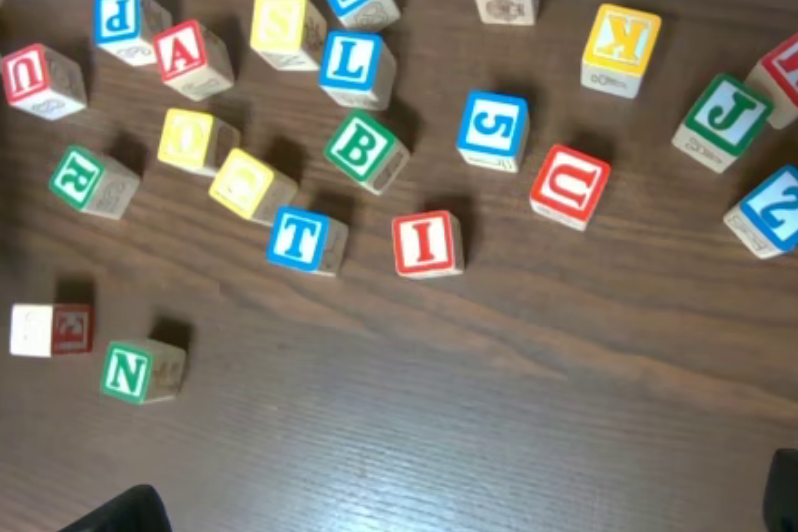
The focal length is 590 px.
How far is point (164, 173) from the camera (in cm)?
36.0
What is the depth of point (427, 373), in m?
0.322
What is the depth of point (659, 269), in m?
0.300
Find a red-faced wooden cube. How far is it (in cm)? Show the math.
Position in the image: (49, 325)
Edges: (51, 305), (51, 356)
Apparent size = 356 - 305 = 51 px
True size ≈ 3.0 cm
Distance = focal length · true size / apparent size = 590 · 3.0 / 51 = 34.7 cm
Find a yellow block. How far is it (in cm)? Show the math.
Position in the image: (622, 39)
Edges: (591, 30), (652, 48)
Apparent size = √((652 - 591)² + (48 - 30)²) = 64 px
True size ≈ 3.0 cm
Distance = focal length · true size / apparent size = 590 · 3.0 / 64 = 27.7 cm
